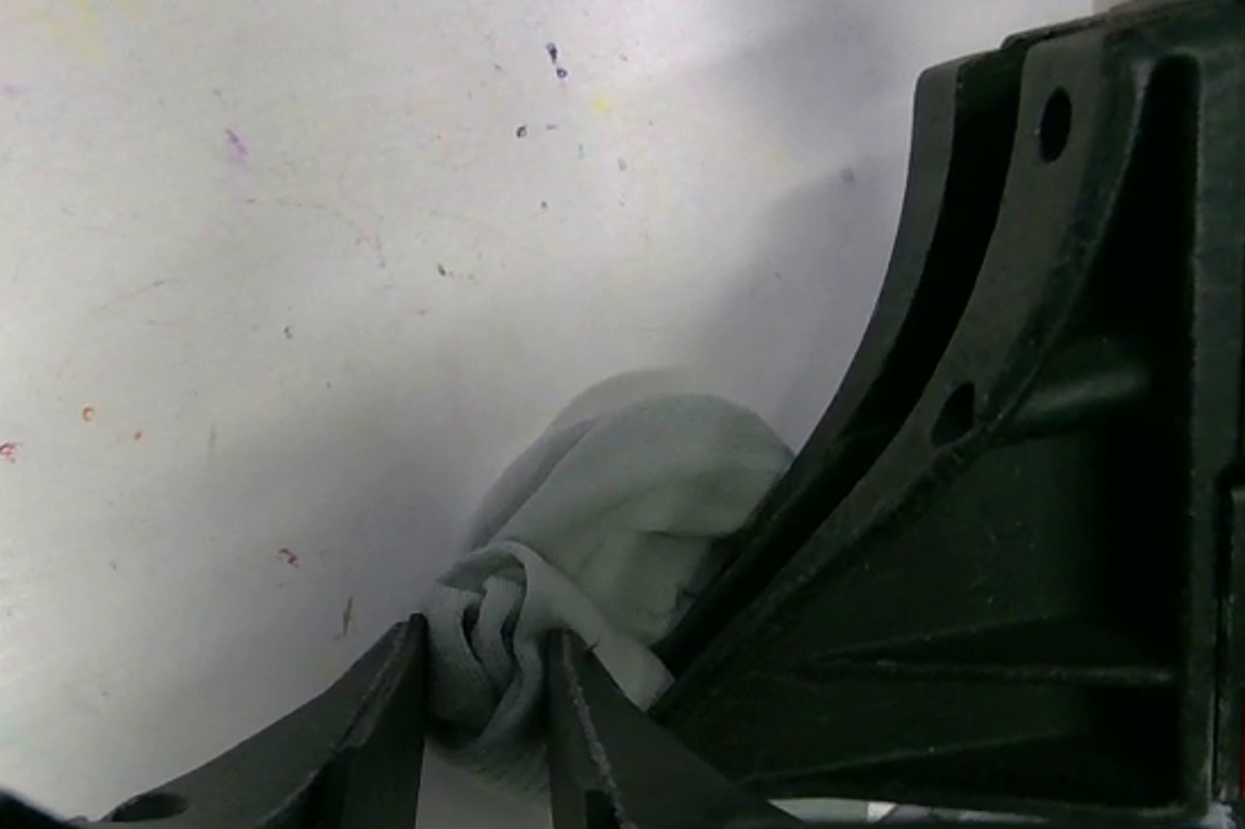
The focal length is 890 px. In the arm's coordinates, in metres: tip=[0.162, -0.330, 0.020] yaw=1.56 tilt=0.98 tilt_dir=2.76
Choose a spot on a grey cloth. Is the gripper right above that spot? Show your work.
Grey cloth: at (598, 532)
Spot straight below the gripper: (486, 645)
Error right in the image: about 0.022 m
Error up in the image: about 0.019 m
Image right, in the arm's axes = (cos(yaw), sin(yaw)) = (cos(1.56), sin(1.56)) = (0.011, 1.000)
Image up, in the arm's axes = (-sin(yaw), cos(yaw)) = (-1.000, 0.011)
Move = error right * image right + error up * image up = 0.022 * (0.011, 1.000) + 0.019 * (-1.000, 0.011) = (-0.019, 0.022) m
Goal = tip + move = (0.162, -0.330) + (-0.019, 0.022) = (0.143, -0.308) m
Distance to move = sqrt((-0.019)^2 + 0.022^2) = 0.029 m
Lined up (within 0.02 m)? 0.029 >= 0.02, so no
